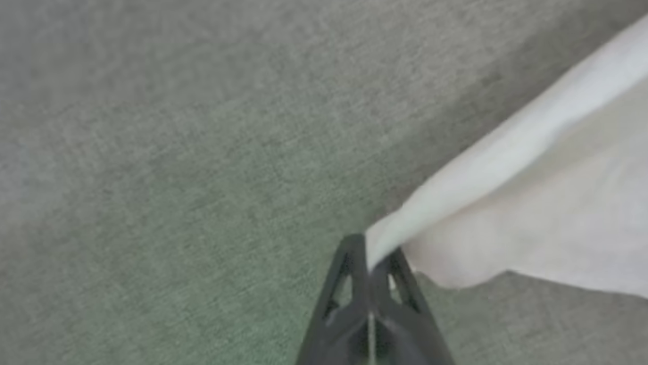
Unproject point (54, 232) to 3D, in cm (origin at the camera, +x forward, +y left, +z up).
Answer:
(13.9, 8.1, -1.5)

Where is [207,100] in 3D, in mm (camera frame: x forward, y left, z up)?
(131, 34, 24)

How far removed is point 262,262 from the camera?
5.01 inches

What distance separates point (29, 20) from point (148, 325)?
0.101 m

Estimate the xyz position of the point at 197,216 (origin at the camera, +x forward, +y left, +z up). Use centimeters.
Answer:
(13.1, 3.6, -1.0)

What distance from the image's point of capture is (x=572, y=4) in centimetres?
11.4

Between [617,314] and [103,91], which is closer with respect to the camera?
[617,314]

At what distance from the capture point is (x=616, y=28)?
0.112m

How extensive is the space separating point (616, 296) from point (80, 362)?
0.155 metres

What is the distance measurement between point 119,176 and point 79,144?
16 millimetres

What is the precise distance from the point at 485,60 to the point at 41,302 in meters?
0.149

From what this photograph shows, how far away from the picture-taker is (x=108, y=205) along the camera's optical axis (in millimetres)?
136

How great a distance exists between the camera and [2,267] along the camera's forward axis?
0.143m

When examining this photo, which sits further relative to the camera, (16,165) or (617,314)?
(16,165)

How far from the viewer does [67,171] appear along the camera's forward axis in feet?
0.456

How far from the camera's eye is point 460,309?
4.62 inches

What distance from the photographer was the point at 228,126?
0.426 feet

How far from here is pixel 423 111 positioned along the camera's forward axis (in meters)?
0.120

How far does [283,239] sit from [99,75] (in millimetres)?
75
